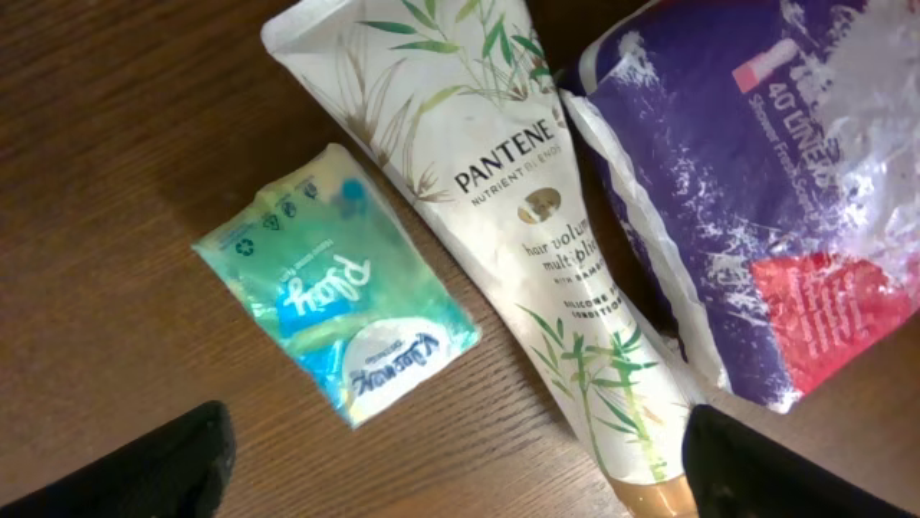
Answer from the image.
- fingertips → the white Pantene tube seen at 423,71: 10 centimeters.
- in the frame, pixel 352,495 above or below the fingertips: Below.
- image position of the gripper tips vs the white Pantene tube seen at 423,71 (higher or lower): Lower.
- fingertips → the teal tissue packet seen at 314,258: 6 centimeters.
